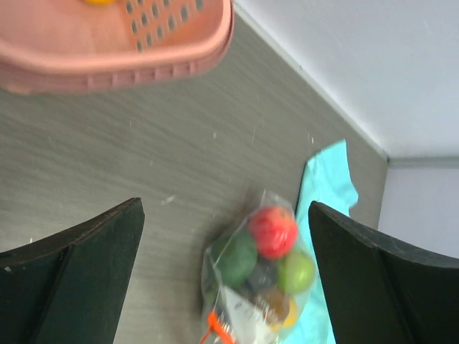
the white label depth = 350 millimetres
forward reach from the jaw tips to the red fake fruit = 131 millimetres
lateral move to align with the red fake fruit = 69 millimetres to the right
